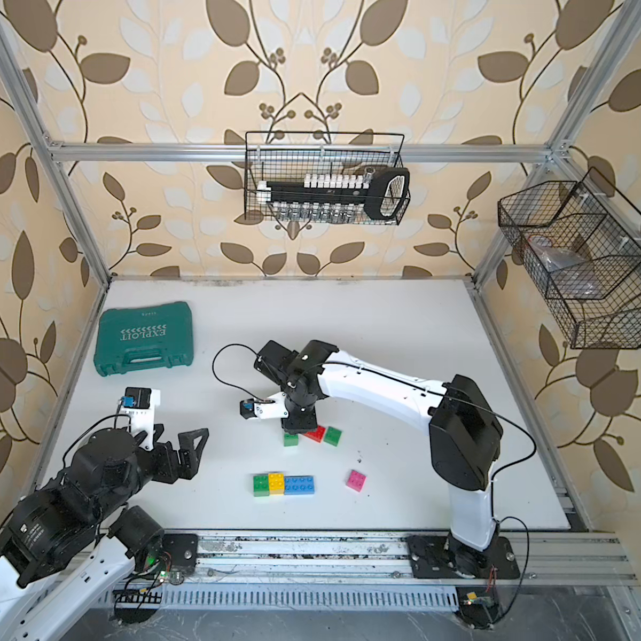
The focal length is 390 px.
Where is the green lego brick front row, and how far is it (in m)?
(260, 483), 0.813 m
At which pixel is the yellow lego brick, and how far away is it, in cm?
(276, 480), 81.3 cm
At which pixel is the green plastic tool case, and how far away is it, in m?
(161, 336), 1.034 m
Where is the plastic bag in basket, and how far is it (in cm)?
(571, 273), 71.0 cm
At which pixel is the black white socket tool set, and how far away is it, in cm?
(381, 193), 84.8 cm
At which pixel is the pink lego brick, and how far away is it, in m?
(356, 481), 0.832 m
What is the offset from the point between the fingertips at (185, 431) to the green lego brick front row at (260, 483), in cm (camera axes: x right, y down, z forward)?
13.0, 14.3, 12.9
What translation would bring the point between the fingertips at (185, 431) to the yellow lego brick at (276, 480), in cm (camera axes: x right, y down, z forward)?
16.3, 13.8, 12.8
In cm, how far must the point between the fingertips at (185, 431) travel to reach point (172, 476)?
11.2
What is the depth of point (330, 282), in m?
1.225
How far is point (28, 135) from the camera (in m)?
0.887
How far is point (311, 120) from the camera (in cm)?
88.6
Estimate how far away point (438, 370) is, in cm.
103.3
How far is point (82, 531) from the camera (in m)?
0.457
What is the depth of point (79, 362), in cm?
109.5
